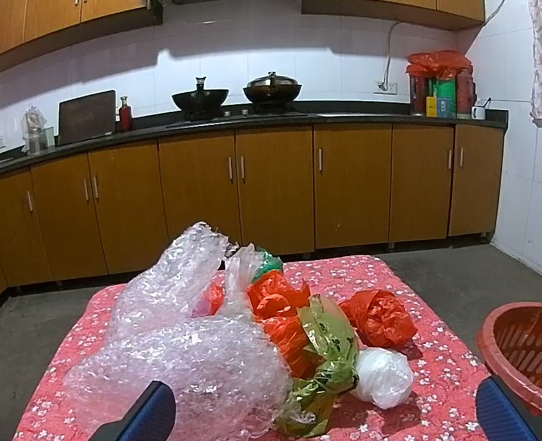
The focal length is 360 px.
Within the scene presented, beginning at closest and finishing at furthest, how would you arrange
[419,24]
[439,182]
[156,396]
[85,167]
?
[156,396] < [85,167] < [439,182] < [419,24]

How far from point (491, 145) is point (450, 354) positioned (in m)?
1.91

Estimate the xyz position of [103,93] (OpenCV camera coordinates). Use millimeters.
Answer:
(-1099, -844, 2087)

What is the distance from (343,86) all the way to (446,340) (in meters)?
2.13

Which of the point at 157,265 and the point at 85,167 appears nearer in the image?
the point at 157,265

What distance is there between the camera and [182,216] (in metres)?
1.81

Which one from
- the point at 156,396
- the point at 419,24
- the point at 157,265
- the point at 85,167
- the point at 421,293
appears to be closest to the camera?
the point at 156,396

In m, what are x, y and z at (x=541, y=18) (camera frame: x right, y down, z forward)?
(1.322, -1.151, 1.290)

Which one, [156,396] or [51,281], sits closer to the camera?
[156,396]

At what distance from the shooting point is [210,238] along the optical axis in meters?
0.35

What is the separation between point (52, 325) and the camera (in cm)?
151.0

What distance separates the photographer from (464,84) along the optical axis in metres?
2.01

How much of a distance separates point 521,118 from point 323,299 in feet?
6.40

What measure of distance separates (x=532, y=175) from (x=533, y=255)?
0.45 meters

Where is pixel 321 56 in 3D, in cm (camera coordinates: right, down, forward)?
(29.0, -107.5, 217.8)

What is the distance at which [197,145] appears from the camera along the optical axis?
1729 millimetres

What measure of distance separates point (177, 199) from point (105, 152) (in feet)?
1.50

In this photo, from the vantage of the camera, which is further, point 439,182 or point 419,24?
point 419,24

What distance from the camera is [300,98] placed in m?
2.24

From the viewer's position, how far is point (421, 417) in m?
0.28

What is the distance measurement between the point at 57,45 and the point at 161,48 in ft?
2.41

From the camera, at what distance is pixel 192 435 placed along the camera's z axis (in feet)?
0.81

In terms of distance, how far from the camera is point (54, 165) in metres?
1.67
